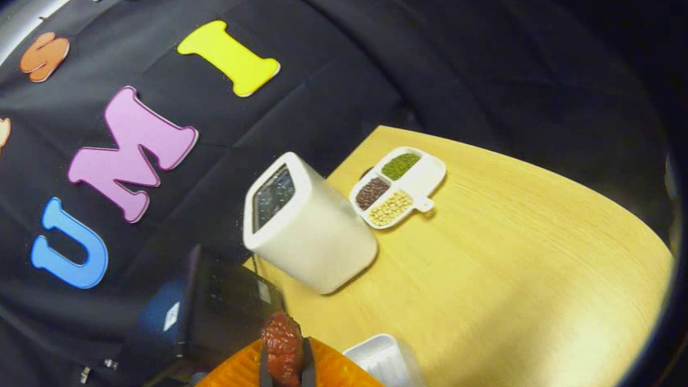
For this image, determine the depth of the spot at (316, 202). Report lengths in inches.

11.3

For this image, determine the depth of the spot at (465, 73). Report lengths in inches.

24.2

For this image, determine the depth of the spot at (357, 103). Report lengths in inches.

30.2

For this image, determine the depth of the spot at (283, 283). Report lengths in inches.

18.5

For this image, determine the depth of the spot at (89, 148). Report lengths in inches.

19.3

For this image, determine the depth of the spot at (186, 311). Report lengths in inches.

9.4

